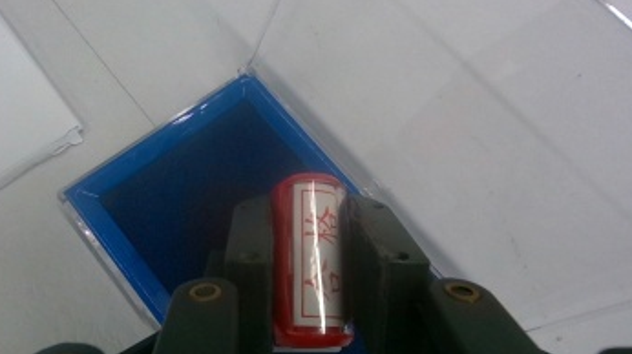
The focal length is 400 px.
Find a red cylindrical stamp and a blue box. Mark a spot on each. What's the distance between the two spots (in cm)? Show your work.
Red cylindrical stamp: pixel (307, 196), depth ≈ 9.3 cm
Blue box: pixel (148, 205), depth ≈ 13.7 cm
Difference across the image ≈ 5.1 cm
Depth difference = 13.7 - 9.3 = 4.4 cm
Distance = sqrt(difference across the image^2 + depth difference^2) = sqrt(5.1^2 + 4.4^2) = 6.7 cm
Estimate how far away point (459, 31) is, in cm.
19.5
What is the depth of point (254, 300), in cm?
7.5
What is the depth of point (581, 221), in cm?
16.9
